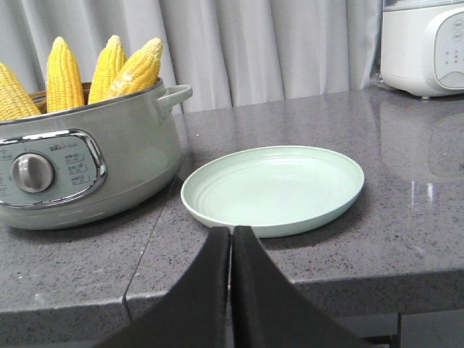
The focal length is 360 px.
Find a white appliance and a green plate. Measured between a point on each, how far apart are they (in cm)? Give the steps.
White appliance: at (424, 47), depth ≈ 63.9 cm
Green plate: at (275, 185), depth ≈ 42.8 cm
Gap across the image ≈ 36.7 cm
Depth gap = 63.9 − 42.8 = 21.1 cm
Total distance = √(gap across the image² + depth gap²) = √(36.7² + 21.1²) = 42.3 cm
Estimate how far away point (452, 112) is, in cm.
60.0
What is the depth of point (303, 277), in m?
0.287
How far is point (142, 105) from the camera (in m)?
0.401
